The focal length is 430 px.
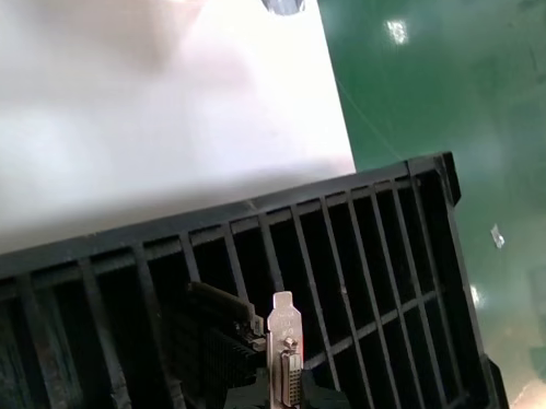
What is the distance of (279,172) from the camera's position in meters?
0.568

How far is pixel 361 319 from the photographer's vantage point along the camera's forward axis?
0.454 meters

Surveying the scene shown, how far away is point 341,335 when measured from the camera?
1.417 ft

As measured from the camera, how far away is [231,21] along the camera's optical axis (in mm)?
557

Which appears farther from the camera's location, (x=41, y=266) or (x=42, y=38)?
(x=42, y=38)

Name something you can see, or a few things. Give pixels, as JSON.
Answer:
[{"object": "graphics card", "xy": [285, 366]}]

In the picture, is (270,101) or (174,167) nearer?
(174,167)

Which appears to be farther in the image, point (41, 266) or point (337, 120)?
point (337, 120)

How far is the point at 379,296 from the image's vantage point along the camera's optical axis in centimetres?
48.0

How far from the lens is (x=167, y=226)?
1.023 feet

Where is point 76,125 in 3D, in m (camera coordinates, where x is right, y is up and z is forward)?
(-0.194, 0.078, 0.420)

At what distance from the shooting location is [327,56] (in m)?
0.658

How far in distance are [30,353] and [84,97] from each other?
261mm

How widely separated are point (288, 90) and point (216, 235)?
0.311 metres

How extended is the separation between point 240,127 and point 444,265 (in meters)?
0.306

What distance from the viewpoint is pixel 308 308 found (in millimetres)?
411

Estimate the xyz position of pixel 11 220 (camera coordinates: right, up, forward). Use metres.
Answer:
(-0.234, -0.014, 0.374)

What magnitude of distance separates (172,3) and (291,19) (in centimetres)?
18.8
